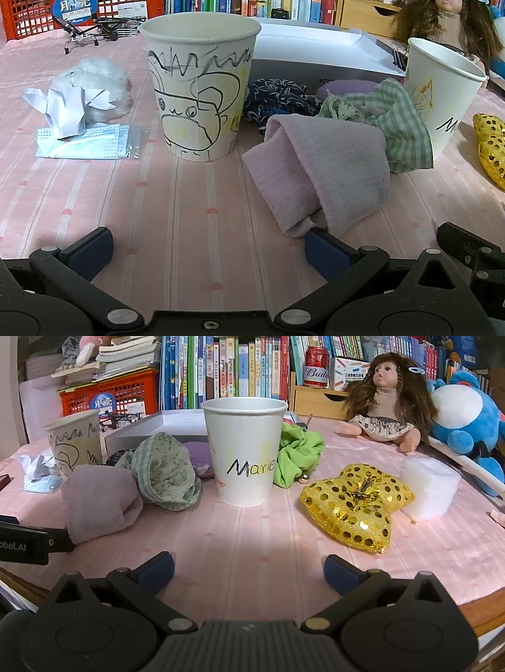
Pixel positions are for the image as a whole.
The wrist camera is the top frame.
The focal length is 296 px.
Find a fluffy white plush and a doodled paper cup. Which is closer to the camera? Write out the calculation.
Fluffy white plush: at (102, 77), depth ≈ 23.5 cm
Doodled paper cup: at (201, 84), depth ≈ 16.4 cm
Comparison: 16.4 < 23.5
Answer: doodled paper cup
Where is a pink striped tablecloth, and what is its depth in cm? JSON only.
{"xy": [173, 196], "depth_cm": 17.9}
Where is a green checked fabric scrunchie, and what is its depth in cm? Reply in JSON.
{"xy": [398, 124], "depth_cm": 15.6}
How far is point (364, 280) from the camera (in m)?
0.071
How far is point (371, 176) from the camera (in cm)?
15.3
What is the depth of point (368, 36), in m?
0.426
